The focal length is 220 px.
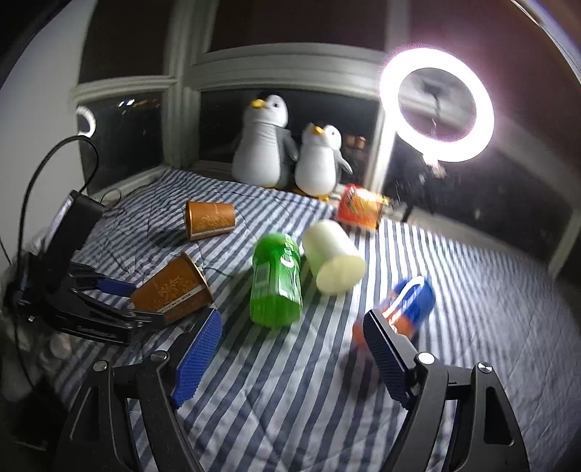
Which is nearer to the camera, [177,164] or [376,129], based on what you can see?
[376,129]

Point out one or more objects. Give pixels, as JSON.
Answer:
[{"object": "ring light", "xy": [438, 105]}]

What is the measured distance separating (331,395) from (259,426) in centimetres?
8.1

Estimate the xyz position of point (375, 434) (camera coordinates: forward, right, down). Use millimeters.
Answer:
(158, 85, 184)

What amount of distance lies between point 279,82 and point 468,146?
54.3 centimetres

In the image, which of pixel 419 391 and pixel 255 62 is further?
pixel 255 62

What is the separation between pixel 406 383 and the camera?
6.5 cm

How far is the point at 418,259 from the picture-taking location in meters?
0.415

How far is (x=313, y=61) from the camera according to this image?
44.9 cm

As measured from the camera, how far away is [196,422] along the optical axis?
0.500ft

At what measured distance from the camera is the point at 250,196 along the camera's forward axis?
0.564m

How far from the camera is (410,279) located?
0.908 feet

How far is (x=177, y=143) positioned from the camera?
729 mm

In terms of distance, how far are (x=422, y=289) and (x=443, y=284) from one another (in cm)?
16.0

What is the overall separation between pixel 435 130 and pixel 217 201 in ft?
1.870

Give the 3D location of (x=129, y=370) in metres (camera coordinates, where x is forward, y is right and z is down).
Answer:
(0.063, -0.066, 0.048)

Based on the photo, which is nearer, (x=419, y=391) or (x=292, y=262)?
(x=419, y=391)

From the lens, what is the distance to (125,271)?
0.300 m
